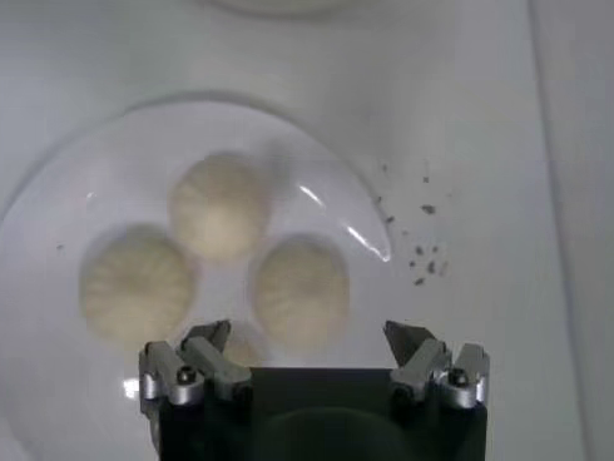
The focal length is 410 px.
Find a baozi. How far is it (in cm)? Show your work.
Location: (219, 207)
Endpoints: (185, 246), (259, 171)
Span in pixels = sqrt((259 - 185)**2 + (246 - 171)**2) = 105 px
Actual span ~ 8.5 cm
Distance = focal length * actual span / span in pixels = 410 * 8.5 / 105 = 33.2 cm
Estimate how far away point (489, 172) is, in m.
0.387
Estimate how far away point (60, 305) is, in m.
0.299
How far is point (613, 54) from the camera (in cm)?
39.0
